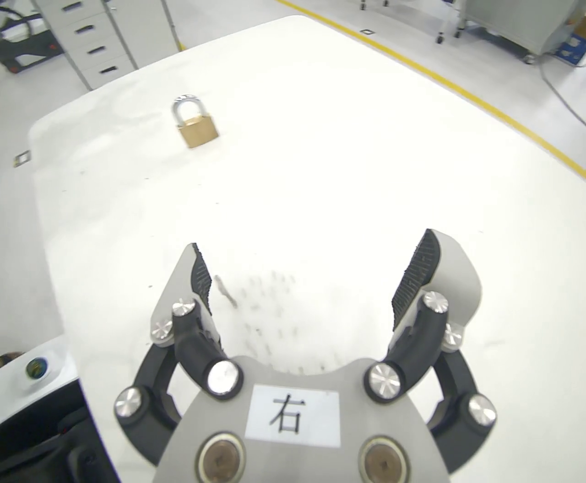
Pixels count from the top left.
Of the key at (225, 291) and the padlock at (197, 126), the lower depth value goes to the key.
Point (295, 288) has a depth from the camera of 20.4 centimetres.
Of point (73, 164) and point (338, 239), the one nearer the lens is point (338, 239).
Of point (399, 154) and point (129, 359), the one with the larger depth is point (399, 154).
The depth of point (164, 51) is 158.2 centimetres.
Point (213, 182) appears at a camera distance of 26.6 centimetres.
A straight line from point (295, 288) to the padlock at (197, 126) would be 23.8 centimetres long.
